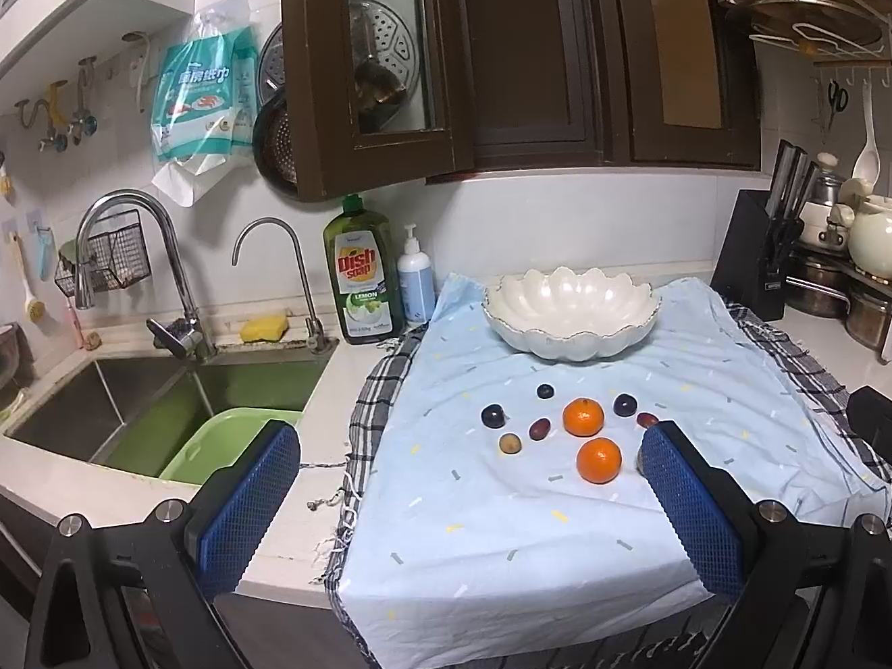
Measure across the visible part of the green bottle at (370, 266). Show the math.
True size ≈ 10.9 cm
Edge pixels: (330, 273), (394, 263)
Apparent size = √((394 - 330)² + (273 - 263)²) = 65 px
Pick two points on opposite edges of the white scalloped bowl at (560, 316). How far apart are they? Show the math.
True size ≈ 27.4 cm
Edge pixels: (485, 312), (655, 316)
Apparent size = √((655 - 485)² + (316 - 312)²) = 170 px
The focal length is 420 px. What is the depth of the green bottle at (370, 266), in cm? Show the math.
Depth = focal length × true size / apparent size = 420 × 10.9 / 65 = 70.4 cm
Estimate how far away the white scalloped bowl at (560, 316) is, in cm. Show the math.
Depth = focal length × true size / apparent size = 420 × 27.4 / 170 = 67.7 cm
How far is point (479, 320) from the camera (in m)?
0.735
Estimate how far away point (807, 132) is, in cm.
63.8
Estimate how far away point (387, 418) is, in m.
0.496
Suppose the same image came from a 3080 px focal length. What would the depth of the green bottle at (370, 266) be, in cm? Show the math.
Depth = focal length × true size / apparent size = 3080 × 10.9 / 65 = 516.5 cm
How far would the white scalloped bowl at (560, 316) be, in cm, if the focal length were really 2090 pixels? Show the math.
Depth = focal length × true size / apparent size = 2090 × 27.4 / 170 = 336.9 cm
